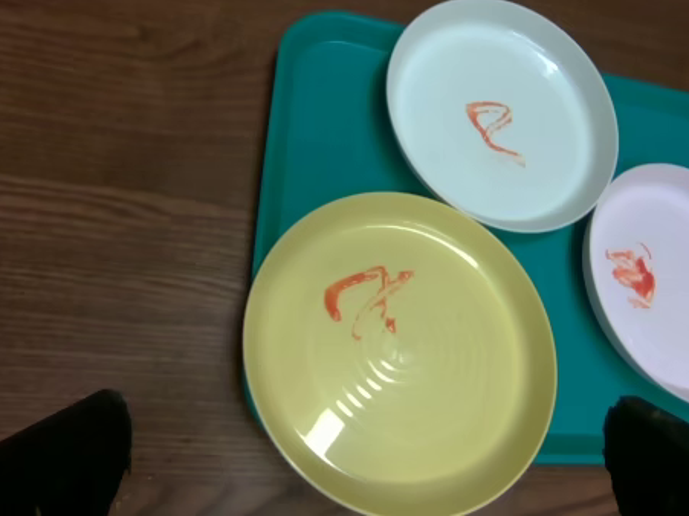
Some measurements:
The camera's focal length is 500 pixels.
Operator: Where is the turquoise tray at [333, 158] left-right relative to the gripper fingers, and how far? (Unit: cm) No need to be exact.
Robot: 2 cm to the left.
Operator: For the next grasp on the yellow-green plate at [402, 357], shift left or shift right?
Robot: Right.
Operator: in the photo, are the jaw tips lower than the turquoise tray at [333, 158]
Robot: Yes.
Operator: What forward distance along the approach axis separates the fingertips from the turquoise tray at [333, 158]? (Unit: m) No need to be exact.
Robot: 0.26 m.
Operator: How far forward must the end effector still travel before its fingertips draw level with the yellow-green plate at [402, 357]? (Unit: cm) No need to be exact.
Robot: 16 cm.
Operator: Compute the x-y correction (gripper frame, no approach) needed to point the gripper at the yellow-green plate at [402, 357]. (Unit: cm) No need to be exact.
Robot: 2 cm to the right, 12 cm down.
